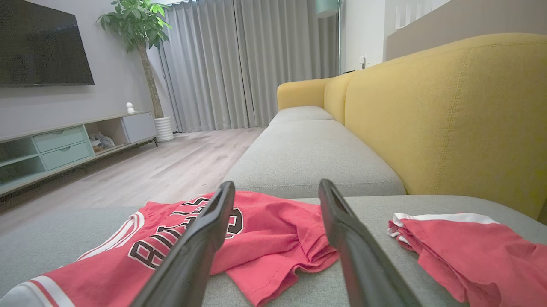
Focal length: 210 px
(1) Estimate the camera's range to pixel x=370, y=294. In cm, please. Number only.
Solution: 5.3
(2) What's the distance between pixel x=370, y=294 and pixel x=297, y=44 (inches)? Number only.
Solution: 146.7
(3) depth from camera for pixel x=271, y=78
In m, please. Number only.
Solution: 3.523
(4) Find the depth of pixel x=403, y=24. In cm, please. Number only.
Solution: 146.7
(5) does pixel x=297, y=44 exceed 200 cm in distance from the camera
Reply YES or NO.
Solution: YES.
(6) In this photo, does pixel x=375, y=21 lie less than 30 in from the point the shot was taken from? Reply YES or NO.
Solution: NO.
